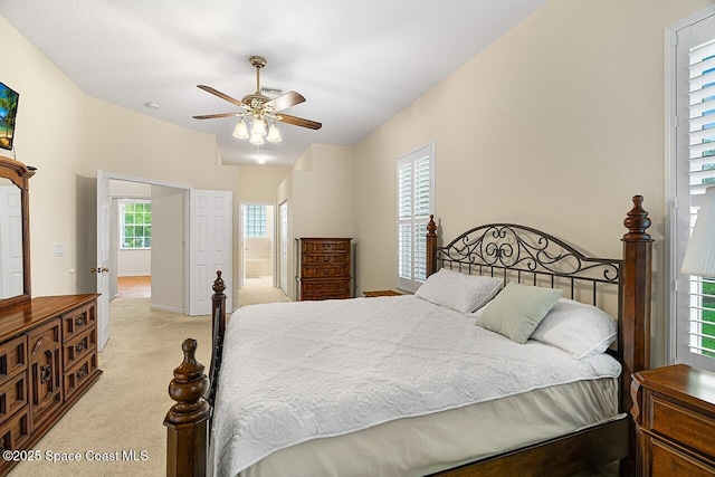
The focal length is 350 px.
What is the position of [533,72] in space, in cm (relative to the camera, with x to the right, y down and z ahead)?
(130, -123, 256)

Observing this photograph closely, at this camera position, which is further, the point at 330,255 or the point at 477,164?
the point at 330,255

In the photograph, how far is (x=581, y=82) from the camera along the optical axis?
2.21 m

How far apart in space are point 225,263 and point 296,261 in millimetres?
1207

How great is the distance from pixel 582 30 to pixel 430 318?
6.94ft

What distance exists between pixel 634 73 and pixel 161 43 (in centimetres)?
342

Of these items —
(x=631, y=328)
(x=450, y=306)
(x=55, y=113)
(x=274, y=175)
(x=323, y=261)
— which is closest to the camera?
(x=631, y=328)

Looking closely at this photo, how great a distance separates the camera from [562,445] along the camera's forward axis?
1.57 metres

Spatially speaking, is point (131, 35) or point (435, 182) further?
point (435, 182)

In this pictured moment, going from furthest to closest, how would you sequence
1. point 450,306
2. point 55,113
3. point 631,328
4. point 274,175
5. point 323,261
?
point 274,175
point 323,261
point 55,113
point 450,306
point 631,328

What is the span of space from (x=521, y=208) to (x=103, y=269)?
4424 millimetres

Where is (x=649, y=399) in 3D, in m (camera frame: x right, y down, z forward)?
(1.13, 0.62, 1.33)

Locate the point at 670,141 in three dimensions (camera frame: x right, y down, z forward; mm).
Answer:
(1567, -486, 1732)

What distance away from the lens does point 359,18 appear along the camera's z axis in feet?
8.52

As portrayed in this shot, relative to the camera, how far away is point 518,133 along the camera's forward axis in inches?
106

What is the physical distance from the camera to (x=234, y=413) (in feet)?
3.88

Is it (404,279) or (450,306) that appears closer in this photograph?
(450,306)

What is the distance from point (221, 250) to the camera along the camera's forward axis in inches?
228

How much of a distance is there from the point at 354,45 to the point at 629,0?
188 centimetres

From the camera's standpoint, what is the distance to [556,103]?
2.38m

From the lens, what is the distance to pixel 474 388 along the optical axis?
1458 mm

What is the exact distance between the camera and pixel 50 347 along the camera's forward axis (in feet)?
8.17

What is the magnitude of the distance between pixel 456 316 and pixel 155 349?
3.53 metres
